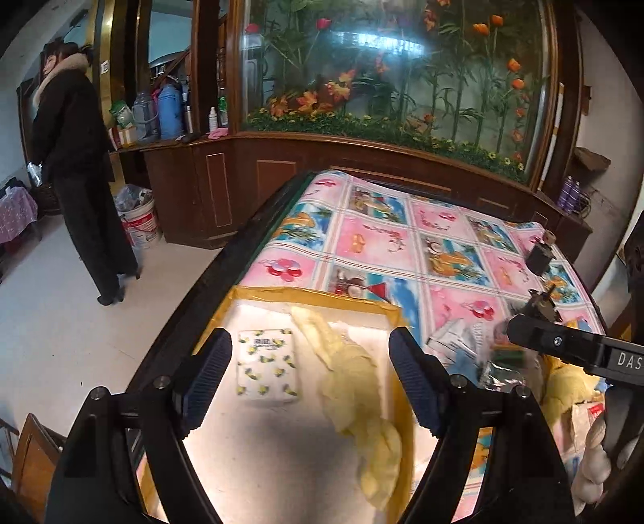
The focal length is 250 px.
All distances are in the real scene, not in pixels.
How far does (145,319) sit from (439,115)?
194.4 cm

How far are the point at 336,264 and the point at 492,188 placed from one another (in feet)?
4.258

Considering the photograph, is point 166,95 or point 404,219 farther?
point 166,95

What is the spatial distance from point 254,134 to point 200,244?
0.810 m

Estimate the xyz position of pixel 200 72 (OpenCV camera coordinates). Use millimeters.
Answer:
(-635, -1114, 1019)

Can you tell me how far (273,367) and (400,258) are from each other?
0.904 ft

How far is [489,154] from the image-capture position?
1046 millimetres

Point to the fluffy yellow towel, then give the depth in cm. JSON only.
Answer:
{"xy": [354, 387], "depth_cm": 18.5}

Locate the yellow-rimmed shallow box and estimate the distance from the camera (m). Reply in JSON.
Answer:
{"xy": [322, 296], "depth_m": 0.256}

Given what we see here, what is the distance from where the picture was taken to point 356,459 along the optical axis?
0.531 ft

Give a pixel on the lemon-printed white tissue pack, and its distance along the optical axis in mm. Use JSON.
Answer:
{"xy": [268, 365], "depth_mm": 210}

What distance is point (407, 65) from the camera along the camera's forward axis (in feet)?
2.897

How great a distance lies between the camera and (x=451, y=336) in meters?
0.249

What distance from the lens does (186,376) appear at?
74mm

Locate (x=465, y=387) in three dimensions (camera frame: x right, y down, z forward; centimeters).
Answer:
(5.4, 4.3, 6.6)

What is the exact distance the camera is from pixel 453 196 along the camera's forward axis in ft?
3.871

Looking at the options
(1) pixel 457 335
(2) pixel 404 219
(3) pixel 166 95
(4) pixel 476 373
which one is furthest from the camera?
(3) pixel 166 95

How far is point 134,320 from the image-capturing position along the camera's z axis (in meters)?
1.112

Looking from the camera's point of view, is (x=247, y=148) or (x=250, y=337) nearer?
(x=250, y=337)

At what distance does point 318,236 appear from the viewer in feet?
1.356
